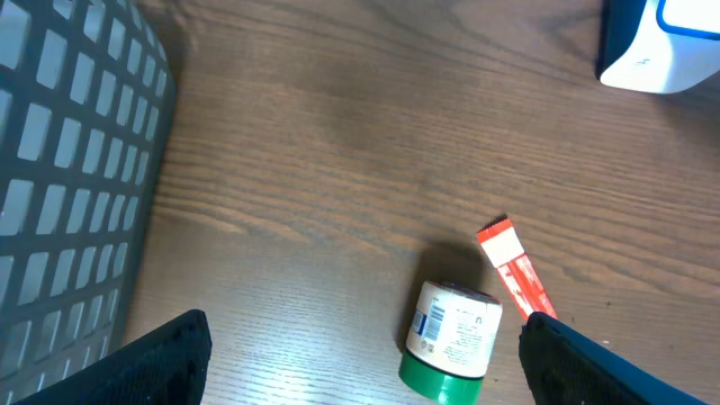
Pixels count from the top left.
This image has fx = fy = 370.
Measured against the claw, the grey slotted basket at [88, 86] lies left.
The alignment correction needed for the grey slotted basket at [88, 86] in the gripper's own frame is 15.3 cm to the left and 4.2 cm up.
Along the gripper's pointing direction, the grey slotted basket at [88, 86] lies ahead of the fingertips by 13.9 cm.
